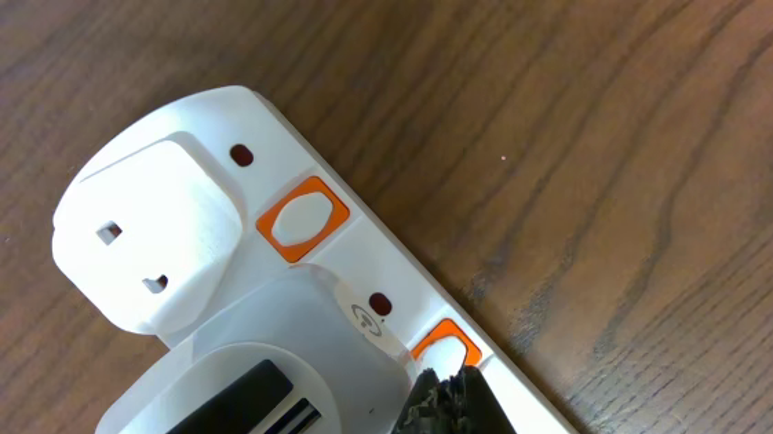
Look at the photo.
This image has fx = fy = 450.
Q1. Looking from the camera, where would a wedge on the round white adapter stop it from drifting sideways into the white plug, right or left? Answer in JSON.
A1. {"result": "left"}

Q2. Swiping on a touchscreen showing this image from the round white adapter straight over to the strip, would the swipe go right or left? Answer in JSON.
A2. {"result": "right"}

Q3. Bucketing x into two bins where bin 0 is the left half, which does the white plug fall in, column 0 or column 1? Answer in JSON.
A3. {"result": "column 0"}

